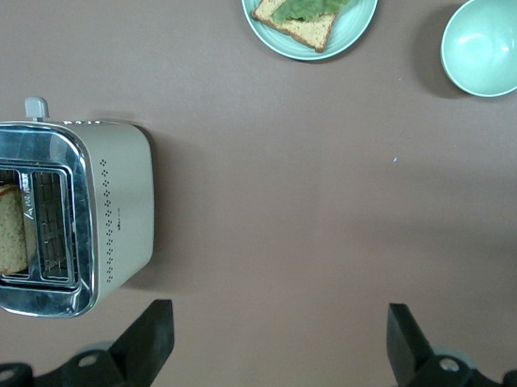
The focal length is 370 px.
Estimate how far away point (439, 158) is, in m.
0.571
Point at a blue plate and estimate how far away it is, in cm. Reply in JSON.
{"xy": [355, 16], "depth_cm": 53.1}
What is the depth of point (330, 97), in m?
0.565
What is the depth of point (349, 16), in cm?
53.2
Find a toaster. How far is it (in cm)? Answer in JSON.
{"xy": [82, 172], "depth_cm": 42.7}
